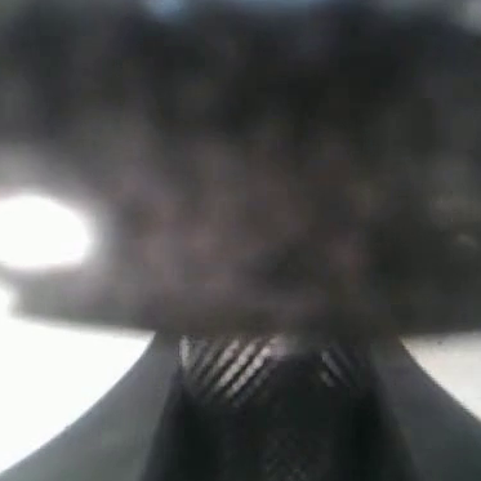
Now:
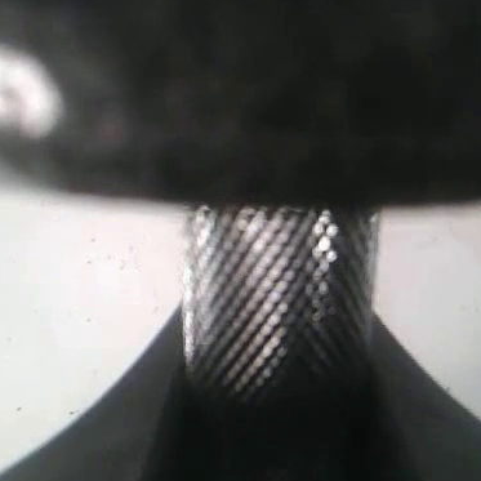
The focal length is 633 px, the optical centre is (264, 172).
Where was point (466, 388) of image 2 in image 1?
hidden
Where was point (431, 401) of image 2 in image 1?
on the gripper
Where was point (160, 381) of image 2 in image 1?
on the gripper
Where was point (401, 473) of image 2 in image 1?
on the gripper
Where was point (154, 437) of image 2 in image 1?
on the gripper
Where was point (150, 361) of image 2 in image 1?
on the gripper
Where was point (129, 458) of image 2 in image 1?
on the gripper
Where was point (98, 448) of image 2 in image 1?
on the gripper
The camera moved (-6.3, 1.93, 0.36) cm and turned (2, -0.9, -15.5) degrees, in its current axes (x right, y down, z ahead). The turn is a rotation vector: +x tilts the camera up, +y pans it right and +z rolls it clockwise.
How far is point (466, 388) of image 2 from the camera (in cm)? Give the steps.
Match in image 1: hidden, so can't triangulate
Estimated depth ≈ 17.8 cm
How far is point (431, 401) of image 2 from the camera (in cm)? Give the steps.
Match in image 1: it moves with the camera, so can't triangulate
Estimated depth ≈ 7.9 cm
